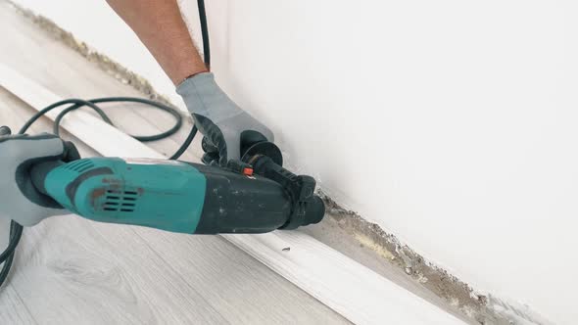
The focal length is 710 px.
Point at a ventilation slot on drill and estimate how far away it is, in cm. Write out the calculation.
Pixel: (120, 201)
Edges: (105, 202), (135, 200)
Span in the image = √((135 − 105)² + (202 − 200)²) = 30 px
True span ≈ 3.3 cm
Distance from the camera = focal length × true span ÷ span in the image = 710 × 3.3 ÷ 30 = 78.1 cm
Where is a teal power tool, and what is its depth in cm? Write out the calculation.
Pixel: (187, 194)
Edges: (34, 185), (322, 203)
Span in the image = √((322 − 34)² + (203 − 185)²) = 289 px
True span ≈ 33.4 cm
Distance from the camera = focal length × true span ÷ span in the image = 710 × 33.4 ÷ 289 = 82.1 cm
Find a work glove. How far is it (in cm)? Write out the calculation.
Pixel: (219, 118)
Edges: (186, 79), (240, 157)
Span in the image = √((240 − 186)² + (157 − 79)²) = 95 px
True span ≈ 13.5 cm
Distance from the camera = focal length × true span ÷ span in the image = 710 × 13.5 ÷ 95 = 100.9 cm
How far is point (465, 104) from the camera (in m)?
0.814
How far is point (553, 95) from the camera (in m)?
0.744
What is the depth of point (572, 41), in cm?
71.1
